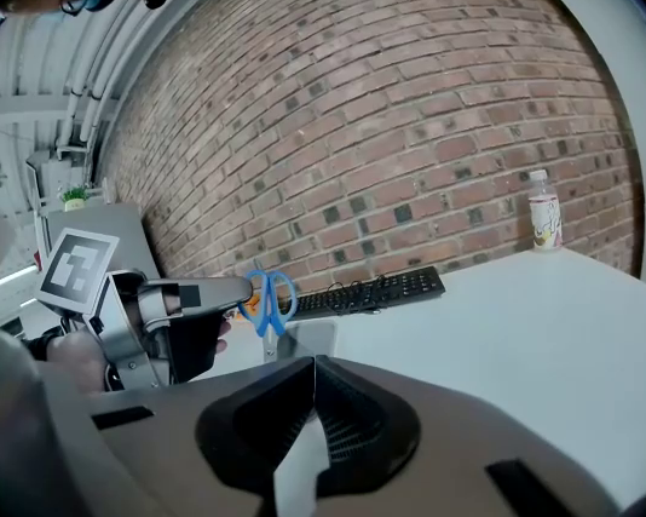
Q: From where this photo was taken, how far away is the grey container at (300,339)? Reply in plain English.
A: The grey container at (300,339) appears at a camera distance of 236 mm.
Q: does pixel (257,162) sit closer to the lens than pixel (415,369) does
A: Nope.
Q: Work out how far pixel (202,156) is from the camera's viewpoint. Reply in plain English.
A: In this image, the depth of pixel (202,156) is roughly 569 mm.
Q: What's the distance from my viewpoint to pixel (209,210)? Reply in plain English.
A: The depth of pixel (209,210) is 620 mm.
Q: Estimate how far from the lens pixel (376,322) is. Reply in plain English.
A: The range from the camera to pixel (376,322) is 332 mm.
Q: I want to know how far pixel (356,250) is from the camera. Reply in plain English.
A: Pixel (356,250) appears at a camera distance of 491 mm.
